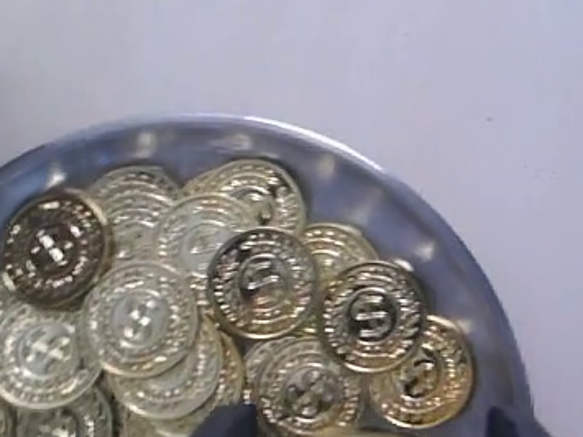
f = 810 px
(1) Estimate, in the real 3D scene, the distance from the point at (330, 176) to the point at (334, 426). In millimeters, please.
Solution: I'd say 76 millimeters.
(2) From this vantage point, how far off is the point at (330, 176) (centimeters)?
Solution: It's 24.9 centimeters away.
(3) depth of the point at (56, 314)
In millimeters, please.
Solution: The camera is 249 millimeters from the point at (56, 314).
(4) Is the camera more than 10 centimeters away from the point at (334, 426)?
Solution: yes
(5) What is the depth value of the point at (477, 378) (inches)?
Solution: Close to 9.3 inches.
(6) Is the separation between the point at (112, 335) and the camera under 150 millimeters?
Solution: no
